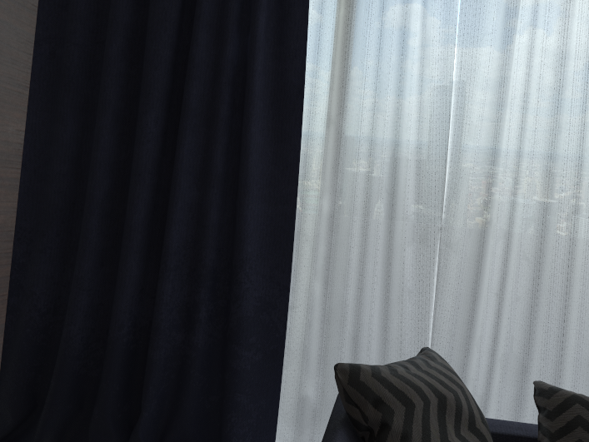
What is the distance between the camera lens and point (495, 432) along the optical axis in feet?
7.75

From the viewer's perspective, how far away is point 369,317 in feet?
10.1

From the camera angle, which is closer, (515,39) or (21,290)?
(515,39)

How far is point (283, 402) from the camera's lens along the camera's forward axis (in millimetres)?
3130

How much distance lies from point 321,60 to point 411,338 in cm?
122

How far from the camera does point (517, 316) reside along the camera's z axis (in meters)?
2.99

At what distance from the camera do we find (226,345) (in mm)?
3105

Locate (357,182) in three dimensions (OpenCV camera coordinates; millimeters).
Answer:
(268, -162, 3097)

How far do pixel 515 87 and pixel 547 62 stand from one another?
0.54 ft

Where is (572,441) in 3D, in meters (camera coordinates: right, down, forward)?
(0.83, 0.66, 2.21)

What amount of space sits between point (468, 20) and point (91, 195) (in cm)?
173

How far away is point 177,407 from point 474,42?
195 centimetres

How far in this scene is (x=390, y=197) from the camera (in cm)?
300

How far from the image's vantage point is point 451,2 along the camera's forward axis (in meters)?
2.99

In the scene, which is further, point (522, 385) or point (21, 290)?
point (21, 290)

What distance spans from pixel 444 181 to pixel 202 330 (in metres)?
1.18

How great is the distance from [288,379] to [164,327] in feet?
1.84

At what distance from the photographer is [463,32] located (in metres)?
3.00

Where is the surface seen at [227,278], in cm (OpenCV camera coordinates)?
(-28, 24, 313)

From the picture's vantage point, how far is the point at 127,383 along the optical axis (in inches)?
124
